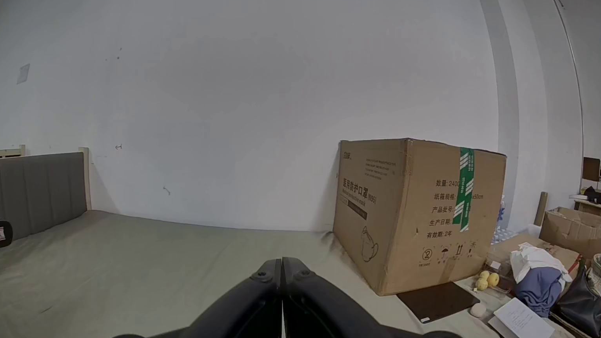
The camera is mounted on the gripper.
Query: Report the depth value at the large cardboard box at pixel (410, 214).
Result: 56.8cm
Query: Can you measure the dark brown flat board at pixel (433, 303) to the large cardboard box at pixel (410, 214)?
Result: 31.4cm
